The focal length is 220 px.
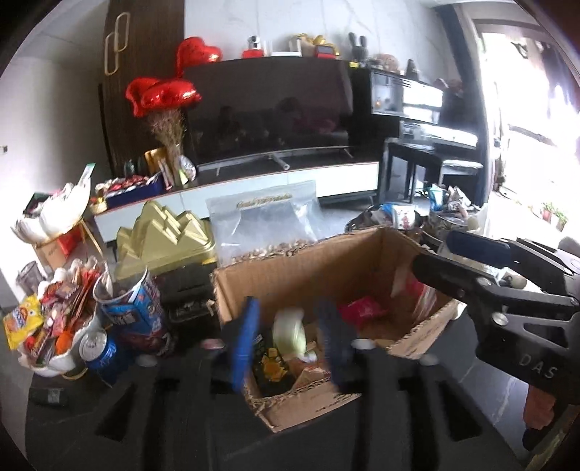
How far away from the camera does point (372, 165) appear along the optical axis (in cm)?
138.4

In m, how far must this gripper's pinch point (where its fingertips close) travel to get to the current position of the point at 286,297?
0.154

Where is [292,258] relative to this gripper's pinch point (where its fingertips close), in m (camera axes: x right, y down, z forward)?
(0.006, -0.021, 0.125)

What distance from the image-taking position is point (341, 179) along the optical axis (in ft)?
4.541

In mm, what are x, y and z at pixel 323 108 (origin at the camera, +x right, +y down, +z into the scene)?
(259, -994, 1371)

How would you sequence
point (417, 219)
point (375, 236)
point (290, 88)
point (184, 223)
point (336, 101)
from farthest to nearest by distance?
point (336, 101) > point (290, 88) > point (417, 219) > point (184, 223) > point (375, 236)

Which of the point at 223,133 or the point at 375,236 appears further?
the point at 223,133

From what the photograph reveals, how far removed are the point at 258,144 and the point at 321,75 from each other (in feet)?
2.275

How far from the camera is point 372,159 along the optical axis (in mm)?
1410

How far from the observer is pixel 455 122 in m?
1.524

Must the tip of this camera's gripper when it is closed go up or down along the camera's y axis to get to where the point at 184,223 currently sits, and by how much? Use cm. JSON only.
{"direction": "up", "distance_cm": 7.5}

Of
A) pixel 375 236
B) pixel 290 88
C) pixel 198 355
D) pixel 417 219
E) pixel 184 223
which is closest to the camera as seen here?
pixel 198 355

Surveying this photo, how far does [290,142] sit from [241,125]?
1.206 ft

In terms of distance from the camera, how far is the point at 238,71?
107.5cm

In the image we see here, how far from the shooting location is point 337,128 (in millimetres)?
1483

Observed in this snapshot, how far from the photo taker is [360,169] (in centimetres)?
137.8

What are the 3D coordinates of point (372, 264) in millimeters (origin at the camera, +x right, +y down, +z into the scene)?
(127, 27, 315)

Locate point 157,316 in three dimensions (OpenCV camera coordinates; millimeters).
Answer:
(-185, 99, 267)

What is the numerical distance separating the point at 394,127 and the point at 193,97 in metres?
1.245

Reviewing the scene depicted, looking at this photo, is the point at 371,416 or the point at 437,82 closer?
the point at 371,416

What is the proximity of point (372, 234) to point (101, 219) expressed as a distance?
1487 millimetres

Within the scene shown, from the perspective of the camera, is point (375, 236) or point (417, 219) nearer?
point (375, 236)

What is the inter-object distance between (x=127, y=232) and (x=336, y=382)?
0.407 m

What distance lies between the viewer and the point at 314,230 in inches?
17.94

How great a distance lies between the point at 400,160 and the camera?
5.786 feet

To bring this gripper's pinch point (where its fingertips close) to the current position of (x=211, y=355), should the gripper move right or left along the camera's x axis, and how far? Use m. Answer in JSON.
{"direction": "left", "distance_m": 0.030}

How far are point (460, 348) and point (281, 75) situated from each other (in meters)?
1.620
